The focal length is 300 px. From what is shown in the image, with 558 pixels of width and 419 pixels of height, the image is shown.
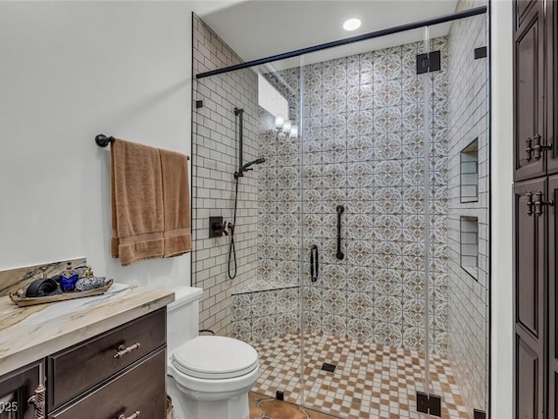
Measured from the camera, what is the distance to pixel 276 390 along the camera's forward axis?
2.07 meters

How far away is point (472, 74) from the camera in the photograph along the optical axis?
1.87 meters

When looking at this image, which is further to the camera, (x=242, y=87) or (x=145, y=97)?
(x=242, y=87)

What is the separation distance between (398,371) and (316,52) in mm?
2504

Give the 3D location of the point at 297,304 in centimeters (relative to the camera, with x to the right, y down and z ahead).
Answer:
(16, 80, 251)

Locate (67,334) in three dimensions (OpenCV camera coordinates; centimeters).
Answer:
(-56, 33, 78)

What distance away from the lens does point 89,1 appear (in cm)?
148

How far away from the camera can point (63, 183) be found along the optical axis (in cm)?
136

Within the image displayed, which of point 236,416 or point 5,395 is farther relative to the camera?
point 236,416

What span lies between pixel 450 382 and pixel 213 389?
169cm

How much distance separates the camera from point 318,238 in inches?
110

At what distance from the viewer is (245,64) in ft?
7.32

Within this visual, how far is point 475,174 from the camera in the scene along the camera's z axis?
74.7 inches

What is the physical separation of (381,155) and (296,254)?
115 cm

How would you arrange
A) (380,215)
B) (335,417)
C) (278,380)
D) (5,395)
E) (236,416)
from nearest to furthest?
(5,395), (236,416), (335,417), (278,380), (380,215)

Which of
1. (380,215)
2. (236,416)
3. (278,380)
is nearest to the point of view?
(236,416)

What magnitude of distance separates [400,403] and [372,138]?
2.02 metres

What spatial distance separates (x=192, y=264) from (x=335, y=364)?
1.38 metres

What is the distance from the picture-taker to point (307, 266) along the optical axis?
2710 mm

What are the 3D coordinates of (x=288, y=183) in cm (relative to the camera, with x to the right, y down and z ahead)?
(9, -23, 273)

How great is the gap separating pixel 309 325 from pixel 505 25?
2486 millimetres

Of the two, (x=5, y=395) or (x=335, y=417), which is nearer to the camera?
(x=5, y=395)

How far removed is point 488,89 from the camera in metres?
1.64
